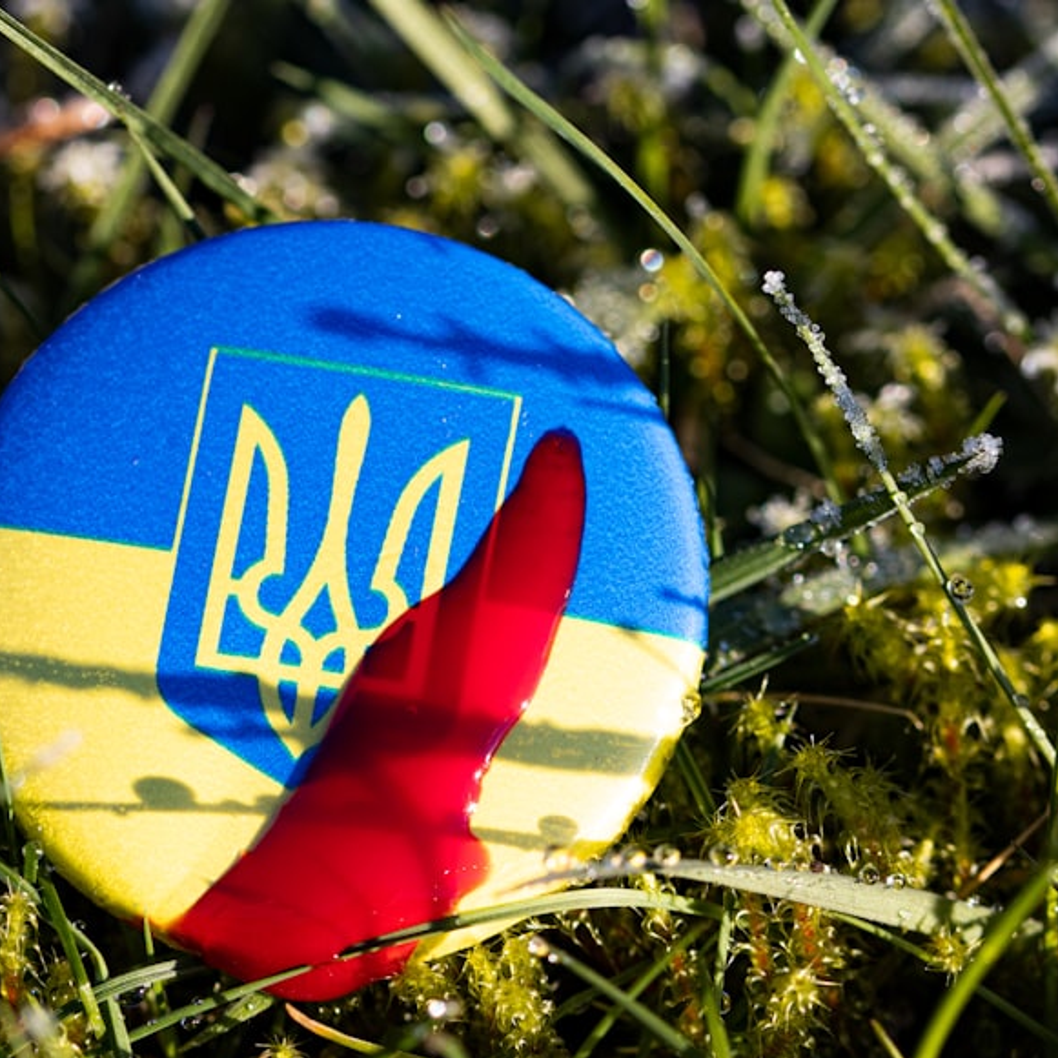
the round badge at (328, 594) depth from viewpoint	0.121 m
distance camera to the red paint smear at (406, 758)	0.119 m
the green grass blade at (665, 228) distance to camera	0.121 m
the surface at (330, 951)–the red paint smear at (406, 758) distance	0.011 m
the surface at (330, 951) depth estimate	0.117 m
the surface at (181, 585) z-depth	0.121 m
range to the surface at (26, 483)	0.124 m
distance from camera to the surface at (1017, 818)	0.128 m
